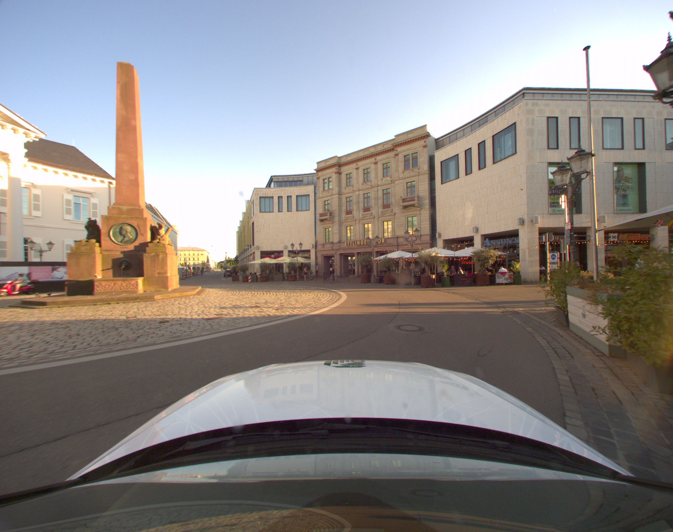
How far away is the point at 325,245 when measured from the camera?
37.2 meters

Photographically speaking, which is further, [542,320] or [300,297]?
[300,297]

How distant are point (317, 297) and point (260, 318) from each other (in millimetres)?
5102

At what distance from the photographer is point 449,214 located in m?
26.7

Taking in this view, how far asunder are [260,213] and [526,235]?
34.3 m

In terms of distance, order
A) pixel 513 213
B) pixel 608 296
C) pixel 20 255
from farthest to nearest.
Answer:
1. pixel 20 255
2. pixel 513 213
3. pixel 608 296

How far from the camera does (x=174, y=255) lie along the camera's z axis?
14384 mm

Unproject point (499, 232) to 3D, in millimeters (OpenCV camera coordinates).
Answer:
(14342, -2871, 22837)

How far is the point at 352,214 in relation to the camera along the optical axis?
3512cm

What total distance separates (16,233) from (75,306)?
2450 cm

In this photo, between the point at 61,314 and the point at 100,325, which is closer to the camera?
the point at 100,325

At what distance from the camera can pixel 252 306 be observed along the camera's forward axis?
9324 millimetres

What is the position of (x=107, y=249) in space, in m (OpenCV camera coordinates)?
(-10.91, -0.68, 11.73)

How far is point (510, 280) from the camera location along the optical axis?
17.8m

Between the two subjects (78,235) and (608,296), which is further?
(78,235)

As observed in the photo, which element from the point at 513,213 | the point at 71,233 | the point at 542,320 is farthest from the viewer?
the point at 71,233

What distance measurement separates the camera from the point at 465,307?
352 inches

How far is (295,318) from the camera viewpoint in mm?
7131

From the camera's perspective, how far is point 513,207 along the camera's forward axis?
20451 mm

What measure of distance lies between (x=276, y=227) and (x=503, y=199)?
99.0 ft

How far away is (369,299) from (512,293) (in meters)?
7.50

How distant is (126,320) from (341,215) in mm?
30964

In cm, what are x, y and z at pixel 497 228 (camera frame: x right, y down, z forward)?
(1362, -309, 2193)
